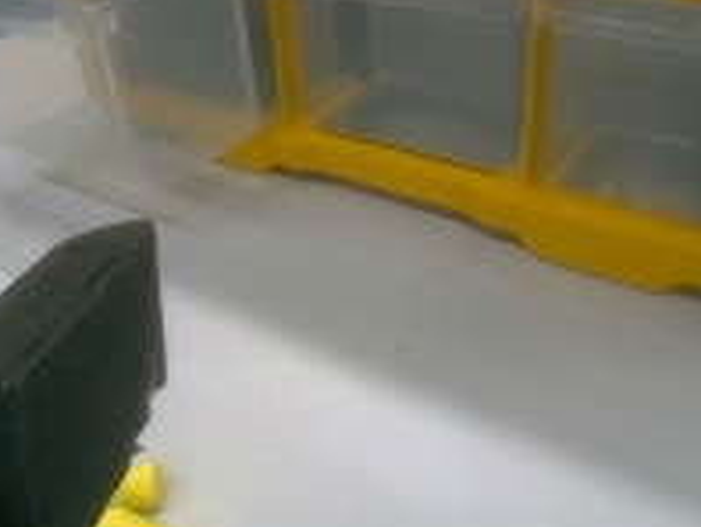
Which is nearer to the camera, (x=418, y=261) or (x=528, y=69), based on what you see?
(x=528, y=69)

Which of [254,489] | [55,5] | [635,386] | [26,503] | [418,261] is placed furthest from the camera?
[418,261]

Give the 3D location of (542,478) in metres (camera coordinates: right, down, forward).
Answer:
(0.054, 0.060, 0.218)

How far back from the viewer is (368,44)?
31.8 cm

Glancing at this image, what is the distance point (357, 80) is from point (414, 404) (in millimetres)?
152

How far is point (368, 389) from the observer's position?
251 mm

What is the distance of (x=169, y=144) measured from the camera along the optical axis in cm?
31.3

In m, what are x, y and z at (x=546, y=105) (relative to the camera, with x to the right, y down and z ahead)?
(0.073, -0.059, 0.280)

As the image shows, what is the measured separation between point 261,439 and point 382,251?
10.4cm

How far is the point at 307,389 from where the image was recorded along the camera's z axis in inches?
9.93

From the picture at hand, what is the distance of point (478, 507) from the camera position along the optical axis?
212mm

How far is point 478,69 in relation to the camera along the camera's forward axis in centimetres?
29.3

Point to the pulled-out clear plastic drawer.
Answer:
(90,51)

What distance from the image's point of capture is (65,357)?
0.241ft

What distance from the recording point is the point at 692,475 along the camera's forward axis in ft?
0.709

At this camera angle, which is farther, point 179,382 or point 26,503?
point 179,382

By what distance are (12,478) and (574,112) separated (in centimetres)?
24.8

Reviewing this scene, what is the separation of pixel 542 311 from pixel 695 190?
6.8 cm
